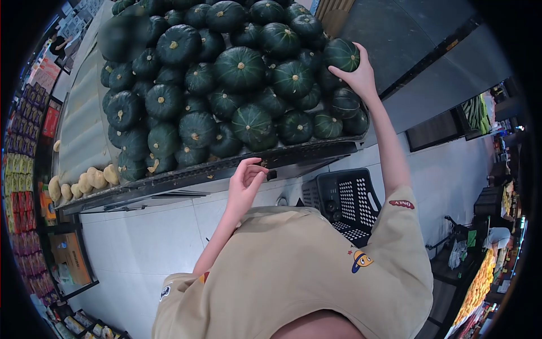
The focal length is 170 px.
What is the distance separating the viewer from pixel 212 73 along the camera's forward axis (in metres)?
0.33

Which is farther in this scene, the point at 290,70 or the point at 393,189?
the point at 290,70

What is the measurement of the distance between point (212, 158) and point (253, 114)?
0.633 ft

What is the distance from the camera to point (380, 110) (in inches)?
11.12

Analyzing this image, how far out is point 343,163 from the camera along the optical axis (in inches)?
61.17

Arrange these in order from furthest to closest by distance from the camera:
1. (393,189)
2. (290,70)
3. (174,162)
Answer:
(174,162) → (290,70) → (393,189)

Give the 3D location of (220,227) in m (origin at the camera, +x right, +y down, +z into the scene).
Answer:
(-0.101, 0.107, 0.340)

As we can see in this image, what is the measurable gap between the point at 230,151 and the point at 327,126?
0.889ft

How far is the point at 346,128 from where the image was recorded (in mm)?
476

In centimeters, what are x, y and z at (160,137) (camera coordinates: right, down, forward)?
(-24.4, -8.9, 33.1)

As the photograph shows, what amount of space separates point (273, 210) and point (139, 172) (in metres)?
0.41

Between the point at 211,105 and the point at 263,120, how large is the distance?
0.505ft

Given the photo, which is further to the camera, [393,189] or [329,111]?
[329,111]

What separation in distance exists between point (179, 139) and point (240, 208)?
0.759 feet

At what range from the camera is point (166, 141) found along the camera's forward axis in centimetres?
33.7

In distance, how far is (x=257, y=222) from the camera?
38.8cm

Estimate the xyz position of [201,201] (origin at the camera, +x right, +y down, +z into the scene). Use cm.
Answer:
(-57.3, 21.8, 140.2)

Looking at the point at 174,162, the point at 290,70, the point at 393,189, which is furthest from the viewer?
the point at 174,162

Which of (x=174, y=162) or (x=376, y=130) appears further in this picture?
(x=174, y=162)

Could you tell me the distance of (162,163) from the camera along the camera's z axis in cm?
41.4

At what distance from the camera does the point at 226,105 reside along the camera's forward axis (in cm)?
38.1

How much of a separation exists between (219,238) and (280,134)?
0.983ft

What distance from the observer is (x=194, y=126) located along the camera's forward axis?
1.102 feet
